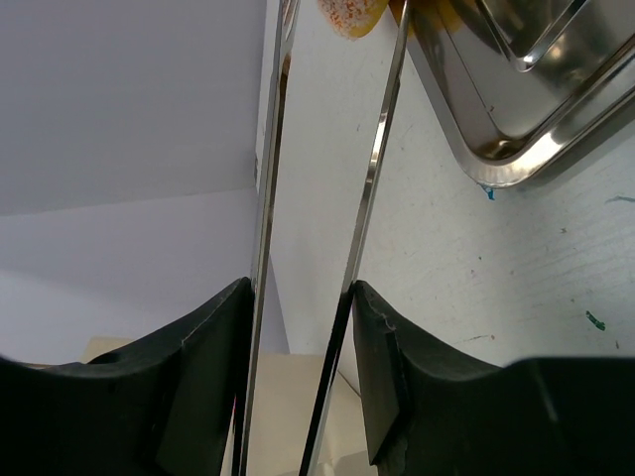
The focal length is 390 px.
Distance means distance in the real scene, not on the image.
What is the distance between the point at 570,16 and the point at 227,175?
0.96 metres

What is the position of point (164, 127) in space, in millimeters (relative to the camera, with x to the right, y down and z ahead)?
(-319, -242, 802)

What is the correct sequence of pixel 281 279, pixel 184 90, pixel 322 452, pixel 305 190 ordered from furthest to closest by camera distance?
1. pixel 281 279
2. pixel 184 90
3. pixel 305 190
4. pixel 322 452

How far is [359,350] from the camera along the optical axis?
12.2cm

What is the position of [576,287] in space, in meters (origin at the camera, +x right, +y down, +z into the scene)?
(0.099, 0.016, 0.147)

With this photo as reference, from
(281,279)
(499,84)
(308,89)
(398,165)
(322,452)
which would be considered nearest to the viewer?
(499,84)

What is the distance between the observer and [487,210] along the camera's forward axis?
18.9 centimetres

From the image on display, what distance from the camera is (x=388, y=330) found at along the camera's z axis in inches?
3.70

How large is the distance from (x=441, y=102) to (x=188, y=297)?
0.89 metres

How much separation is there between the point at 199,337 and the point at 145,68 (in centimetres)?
70.4

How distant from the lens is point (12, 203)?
2.933ft

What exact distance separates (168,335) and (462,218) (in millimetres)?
168

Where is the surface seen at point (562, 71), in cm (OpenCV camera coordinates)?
(8.8, -6.2, 13.8)

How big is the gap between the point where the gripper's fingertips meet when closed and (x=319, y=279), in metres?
0.39

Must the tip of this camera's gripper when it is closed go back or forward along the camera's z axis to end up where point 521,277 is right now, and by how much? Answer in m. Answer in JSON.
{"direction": "forward", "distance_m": 0.025}

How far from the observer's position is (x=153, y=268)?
98.2 cm

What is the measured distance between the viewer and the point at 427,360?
7.4cm

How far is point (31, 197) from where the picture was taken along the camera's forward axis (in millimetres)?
896

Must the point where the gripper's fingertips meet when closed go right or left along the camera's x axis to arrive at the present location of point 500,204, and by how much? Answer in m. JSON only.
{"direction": "right", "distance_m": 0.091}

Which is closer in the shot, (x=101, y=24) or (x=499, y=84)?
(x=499, y=84)

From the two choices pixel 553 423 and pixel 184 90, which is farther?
pixel 184 90

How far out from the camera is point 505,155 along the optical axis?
16.3 cm

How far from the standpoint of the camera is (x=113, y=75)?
25.70 inches

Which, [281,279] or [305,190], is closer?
[305,190]

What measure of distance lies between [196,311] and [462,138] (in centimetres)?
14.5

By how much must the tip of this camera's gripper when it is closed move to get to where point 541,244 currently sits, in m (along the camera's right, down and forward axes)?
(0.099, -0.016, 0.011)

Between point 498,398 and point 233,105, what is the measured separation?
835mm
